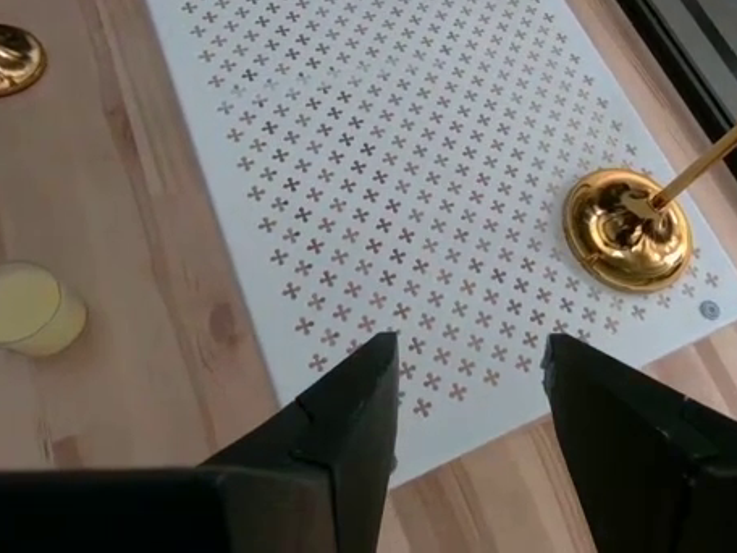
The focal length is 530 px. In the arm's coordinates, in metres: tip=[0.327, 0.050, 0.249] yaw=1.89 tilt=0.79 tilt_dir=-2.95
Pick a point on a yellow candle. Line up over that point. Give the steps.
Yellow candle: pixel (25, 312)
Where the gripper would land: (419, 421)
Error right in the picture ≈ -0.220 m
Error up in the picture ≈ 0.067 m
Picture right, in the arm's axes = (cos(yaw), sin(yaw)) = (cos(1.89), sin(1.89)) = (-0.314, 0.949)
Picture up, in the arm's axes = (-sin(yaw), cos(yaw)) = (-0.949, -0.314)
Move = error right × picture right + error up × picture up = -0.220 × (-0.314, 0.949) + 0.067 × (-0.949, -0.314) = (0.005, -0.230) m
Goal = tip + move = (0.327, 0.050) + (0.005, -0.230) = (0.332, -0.180) m
Distance to move = √(0.005² + (-0.230)²) = 0.230 m
Lined up before moving (within 0.02 m)? 0.230 ≥ 0.02, so no
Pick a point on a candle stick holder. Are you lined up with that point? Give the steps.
Candle stick holder: pixel (627, 228)
Where the gripper would land: (419, 421)
Error right in the picture ≈ 0.097 m
Error up in the picture ≈ 0.089 m
Picture right, in the arm's axes = (cos(yaw), sin(yaw)) = (cos(1.89), sin(1.89)) = (-0.314, 0.949)
Picture up, in the arm's axes = (-sin(yaw), cos(yaw)) = (-0.949, -0.314)
Move = error right × picture right + error up × picture up = 0.097 × (-0.314, 0.949) + 0.089 × (-0.949, -0.314) = (-0.115, 0.064) m
Goal = tip + move = (0.327, 0.050) + (-0.115, 0.064) = (0.212, 0.114) m
Distance to move = √((-0.115)² + 0.064²) = 0.132 m
Lined up (within 0.02 m)? 0.132 ≥ 0.02, so no
